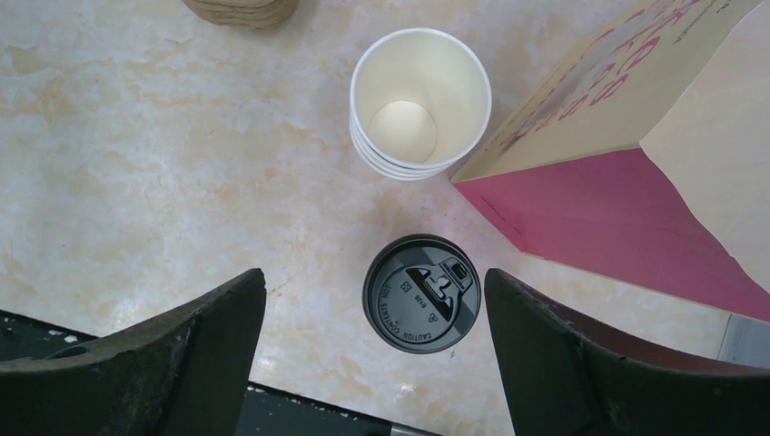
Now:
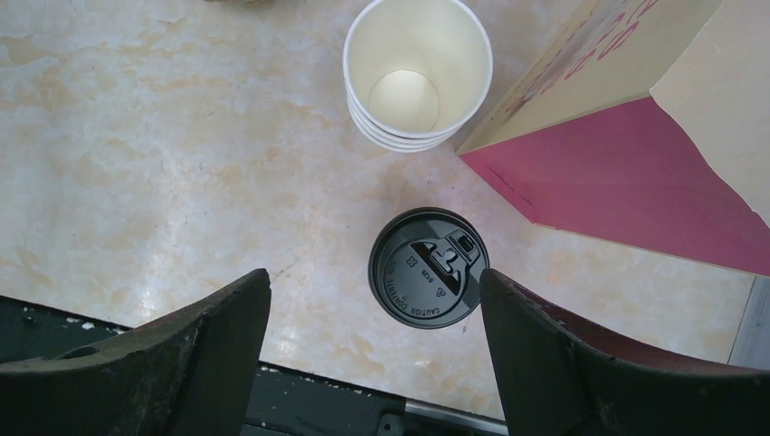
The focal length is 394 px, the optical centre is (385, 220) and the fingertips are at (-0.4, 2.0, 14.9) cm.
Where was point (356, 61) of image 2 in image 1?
[362, 91]
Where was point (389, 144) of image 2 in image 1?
[388, 172]
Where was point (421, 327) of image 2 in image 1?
[411, 351]
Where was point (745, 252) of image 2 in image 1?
[723, 293]
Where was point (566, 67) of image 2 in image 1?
[559, 108]
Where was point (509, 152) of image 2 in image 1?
[503, 185]
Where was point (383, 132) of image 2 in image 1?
[383, 159]
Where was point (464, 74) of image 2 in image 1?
[463, 108]
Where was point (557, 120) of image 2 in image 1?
[551, 160]
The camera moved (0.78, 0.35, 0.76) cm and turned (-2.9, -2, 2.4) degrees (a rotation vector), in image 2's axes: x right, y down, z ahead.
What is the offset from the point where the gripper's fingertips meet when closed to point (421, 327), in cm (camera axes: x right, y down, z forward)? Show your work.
Same point in image 1: (411, 351)
Lens distortion: small
With the camera's turn undone = (411, 351) rotated by (2.9, 2, -2.4) degrees = (429, 328)
Disparity in x = 429 - 421 = 8 px, too small to triangulate
Estimated depth ≈ 28.9 cm
Right of the camera = (x - centre x) * depth / focal length = (421 - 385) * 28.9 / 394 = 2.6 cm
Down from the camera = (y - centre y) * depth / focal length = (327 - 220) * 28.9 / 394 = 7.8 cm
From the fingertips = (right, down, depth) - fingertips = (2.6, 7.8, 28.9) - (-0.4, 2.0, 14.9) = (3.0, 5.8, 14.0) cm
Between the fingers? no
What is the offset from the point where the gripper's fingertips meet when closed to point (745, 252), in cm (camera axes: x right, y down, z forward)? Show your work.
Same point in image 1: (723, 293)
Lens distortion: small
With the camera's turn undone = (723, 293) rotated by (2.9, 2, -2.4) degrees = (747, 260)
Disparity in y = 260 - 252 = 8 px, too small to triangulate
Estimated depth ≈ 16.0 cm
Right of the camera ≈ 14.9 cm
Down from the camera ≈ 1.3 cm
From the fingertips = (right, down, depth) - fingertips = (14.9, 1.3, 16.0) - (-0.4, 2.0, 14.9) = (15.3, -0.7, 1.1) cm
Between the fingers? no
